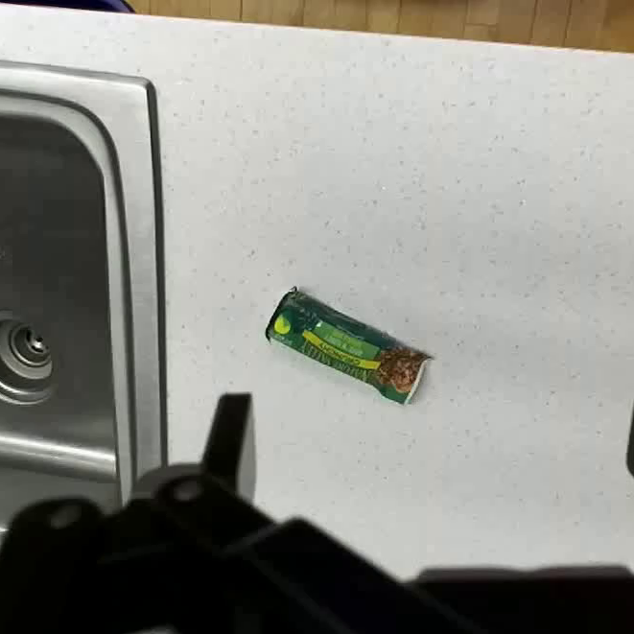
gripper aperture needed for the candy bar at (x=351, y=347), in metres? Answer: 0.043 metres
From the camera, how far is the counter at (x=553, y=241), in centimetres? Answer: 51.7 centimetres
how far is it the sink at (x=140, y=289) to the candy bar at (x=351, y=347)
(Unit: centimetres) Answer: 18.3 centimetres
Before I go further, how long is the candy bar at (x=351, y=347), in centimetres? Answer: 13.0 centimetres
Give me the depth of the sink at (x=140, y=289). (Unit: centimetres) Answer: 58.3 centimetres
